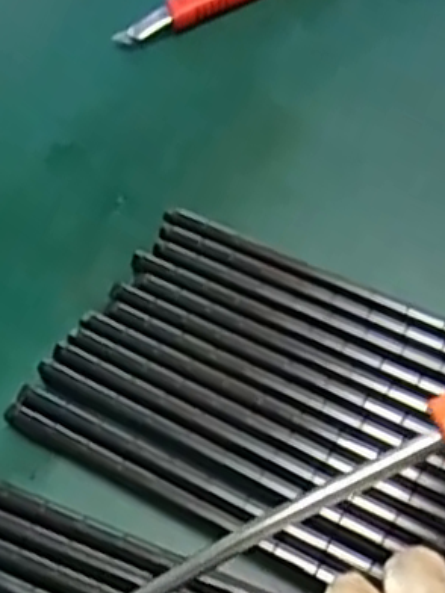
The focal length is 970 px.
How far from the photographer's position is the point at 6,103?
1.444 ft

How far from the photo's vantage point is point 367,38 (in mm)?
451

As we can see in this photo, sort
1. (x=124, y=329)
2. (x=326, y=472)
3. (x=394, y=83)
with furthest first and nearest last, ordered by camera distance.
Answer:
(x=394, y=83) > (x=124, y=329) > (x=326, y=472)

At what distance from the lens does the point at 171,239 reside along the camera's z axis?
0.369m

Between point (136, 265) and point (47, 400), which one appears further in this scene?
point (136, 265)

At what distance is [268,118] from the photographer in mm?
412

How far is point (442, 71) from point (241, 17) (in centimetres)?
9.8

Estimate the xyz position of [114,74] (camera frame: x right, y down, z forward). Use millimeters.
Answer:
(-50, -102, 439)

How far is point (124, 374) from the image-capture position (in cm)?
33.3

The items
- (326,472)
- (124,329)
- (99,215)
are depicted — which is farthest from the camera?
(99,215)

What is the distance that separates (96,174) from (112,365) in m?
0.100

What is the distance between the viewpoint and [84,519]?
30.4 cm

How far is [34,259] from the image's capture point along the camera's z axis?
37.3 centimetres

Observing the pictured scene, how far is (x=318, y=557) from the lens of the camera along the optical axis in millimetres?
290

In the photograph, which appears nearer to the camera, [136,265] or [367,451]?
[367,451]

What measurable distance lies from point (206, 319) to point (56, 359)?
54 millimetres

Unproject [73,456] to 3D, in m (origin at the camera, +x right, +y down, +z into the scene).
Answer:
(-0.049, 0.052, 0.319)

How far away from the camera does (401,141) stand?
41.1 centimetres

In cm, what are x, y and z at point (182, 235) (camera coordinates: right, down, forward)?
(-1.5, -2.4, 37.0)

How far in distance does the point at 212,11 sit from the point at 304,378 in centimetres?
21.2

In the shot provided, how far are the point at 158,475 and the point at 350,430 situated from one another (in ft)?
0.207

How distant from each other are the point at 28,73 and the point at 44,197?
8.8cm

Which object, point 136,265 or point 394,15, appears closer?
point 136,265
